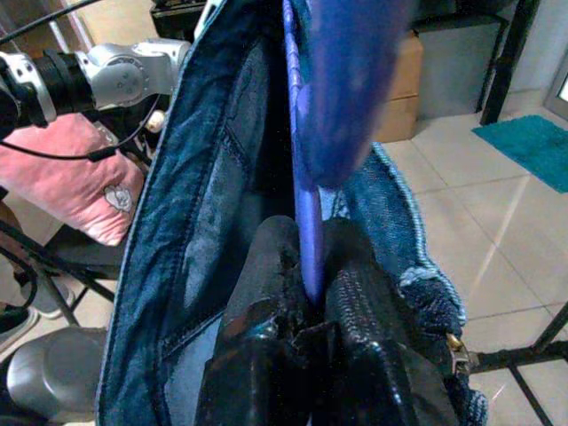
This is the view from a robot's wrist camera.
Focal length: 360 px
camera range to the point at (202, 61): 16.5 cm
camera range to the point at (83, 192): 85.2 cm
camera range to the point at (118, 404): 15.1 cm
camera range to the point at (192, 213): 17.2 cm
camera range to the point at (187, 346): 17.3 cm
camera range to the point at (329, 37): 6.1 cm
